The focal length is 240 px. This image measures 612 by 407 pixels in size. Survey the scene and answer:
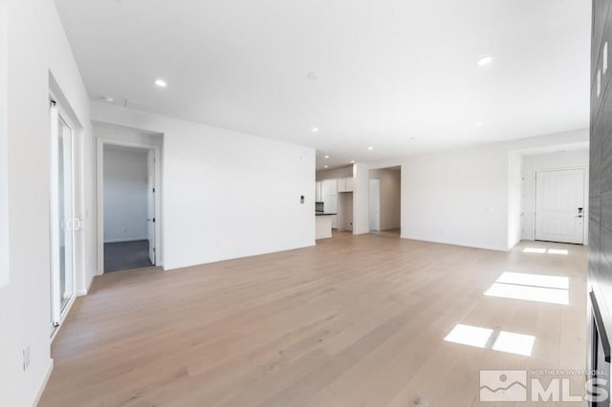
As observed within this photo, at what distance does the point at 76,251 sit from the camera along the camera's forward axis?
3125 mm

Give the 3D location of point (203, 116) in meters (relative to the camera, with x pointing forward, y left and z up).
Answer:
(4.23, 1.83, 1.55)

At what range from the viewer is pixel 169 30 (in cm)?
212

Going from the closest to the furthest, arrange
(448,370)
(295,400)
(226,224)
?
(295,400) < (448,370) < (226,224)

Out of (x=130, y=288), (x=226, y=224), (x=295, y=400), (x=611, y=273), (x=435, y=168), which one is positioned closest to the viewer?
(x=611, y=273)

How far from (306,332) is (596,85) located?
255cm

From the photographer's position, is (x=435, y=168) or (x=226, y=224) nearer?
(x=226, y=224)

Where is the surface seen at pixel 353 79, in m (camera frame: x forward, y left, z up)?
(2.97, -0.59, 1.55)

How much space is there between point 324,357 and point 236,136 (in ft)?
14.9

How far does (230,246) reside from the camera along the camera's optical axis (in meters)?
5.08

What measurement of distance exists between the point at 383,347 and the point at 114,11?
11.7 feet

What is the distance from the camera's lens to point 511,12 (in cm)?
191

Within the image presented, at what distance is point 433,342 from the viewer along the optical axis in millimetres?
2115

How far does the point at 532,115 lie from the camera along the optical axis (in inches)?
162

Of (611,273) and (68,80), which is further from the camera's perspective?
(68,80)

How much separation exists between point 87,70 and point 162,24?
151 cm

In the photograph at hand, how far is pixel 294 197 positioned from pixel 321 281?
3.00 meters

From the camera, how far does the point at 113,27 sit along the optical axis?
2.10 metres

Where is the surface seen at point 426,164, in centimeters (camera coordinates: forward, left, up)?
(749, -380, 122)

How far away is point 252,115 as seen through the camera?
4.20 m

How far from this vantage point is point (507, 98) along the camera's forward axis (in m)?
3.47

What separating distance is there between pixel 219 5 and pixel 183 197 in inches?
133

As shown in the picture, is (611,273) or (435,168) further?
(435,168)
